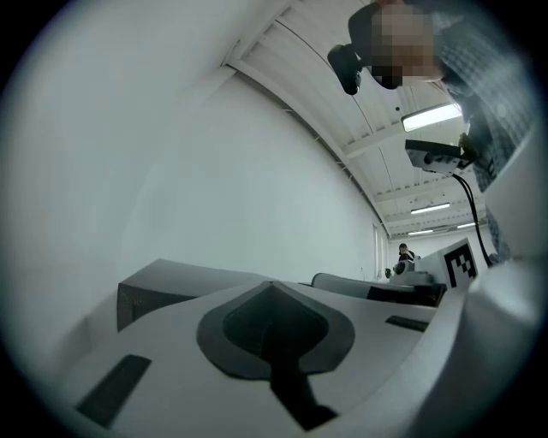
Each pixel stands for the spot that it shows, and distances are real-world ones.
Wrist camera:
distance from the spot at x=349, y=249 to the spot at x=187, y=133 = 1.80 m
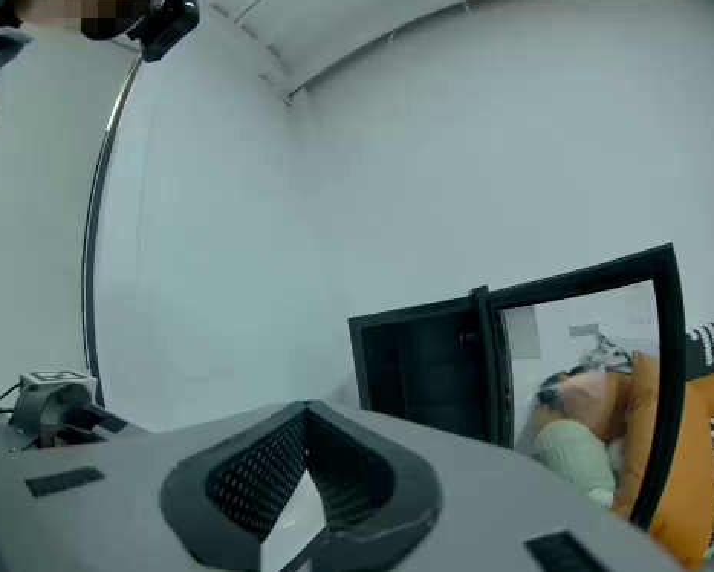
distance from the spot at x=317, y=83 to the spot at x=376, y=381 = 1.80 m
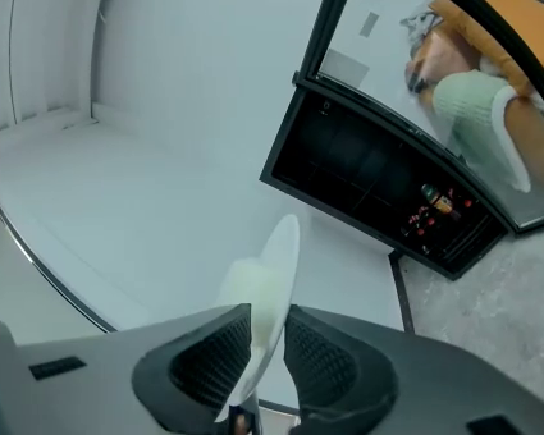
distance from the spot at x=417, y=137 to the spot at x=310, y=118 = 0.46 m
